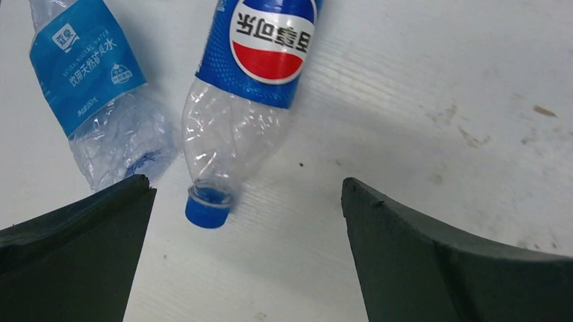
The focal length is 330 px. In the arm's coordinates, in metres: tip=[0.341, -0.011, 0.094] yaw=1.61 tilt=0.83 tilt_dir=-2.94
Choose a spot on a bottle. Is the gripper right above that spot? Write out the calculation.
Bottle: at (238, 130)
Going straight down, the gripper lands at: (270, 161)
Error right in the image ≈ -0.023 m
Error up in the image ≈ 0.021 m
Image right, in the arm's axes = (cos(yaw), sin(yaw)) = (cos(1.61), sin(1.61)) = (-0.039, 0.999)
Image up, in the arm's axes = (-sin(yaw), cos(yaw)) = (-0.999, -0.039)
Move = error right * image right + error up * image up = -0.023 * (-0.039, 0.999) + 0.021 * (-0.999, -0.039) = (-0.020, -0.024) m
New position = tip + move = (0.341, -0.011) + (-0.020, -0.024) = (0.321, -0.035) m
Length of the move = sqrt((-0.020)^2 + (-0.024)^2) = 0.031 m
Lined up (within 0.02 m)? 0.031 >= 0.02, so no
